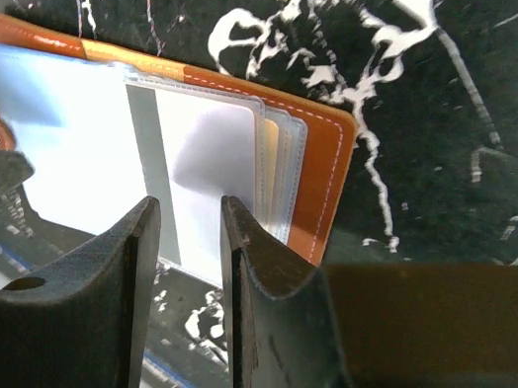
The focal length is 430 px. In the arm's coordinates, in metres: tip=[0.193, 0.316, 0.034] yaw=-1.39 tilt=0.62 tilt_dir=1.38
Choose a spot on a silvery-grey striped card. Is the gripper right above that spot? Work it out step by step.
Silvery-grey striped card: pixel (215, 141)
Going straight down, the gripper lands at: (206, 186)
Gap right in the picture ~ 0.004 m
Gap up in the picture ~ 0.021 m
Picture right, in the arm's axes = (cos(yaw), sin(yaw)) = (cos(-1.39), sin(-1.39)) = (0.180, -0.984)
Picture up, in the arm's axes = (-sin(yaw), cos(yaw)) = (0.984, 0.180)
Move = gap right * picture right + gap up * picture up = 0.004 * (0.180, -0.984) + 0.021 * (0.984, 0.180) = (0.021, 0.000) m
Target = tip + move = (0.193, 0.316) + (0.021, 0.000) = (0.214, 0.316) m
Distance to move = sqrt(0.021**2 + 0.000**2) = 0.021 m
Lined up (within 0.02 m)? 0.021 >= 0.02, so no
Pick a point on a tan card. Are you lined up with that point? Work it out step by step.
Tan card: pixel (270, 161)
Going straight down, the gripper lands at: (206, 186)
Gap right in the picture ~ 0.022 m
Gap up in the picture ~ 0.018 m
Picture right, in the arm's axes = (cos(yaw), sin(yaw)) = (cos(-1.39), sin(-1.39)) = (0.180, -0.984)
Picture up, in the arm's axes = (-sin(yaw), cos(yaw)) = (0.984, 0.180)
Move = gap right * picture right + gap up * picture up = 0.022 * (0.180, -0.984) + 0.018 * (0.984, 0.180) = (0.022, -0.018) m
Target = tip + move = (0.193, 0.316) + (0.022, -0.018) = (0.215, 0.298) m
Distance to move = sqrt(0.022**2 + (-0.018)**2) = 0.028 m
Lined up (within 0.02 m)? 0.028 >= 0.02, so no
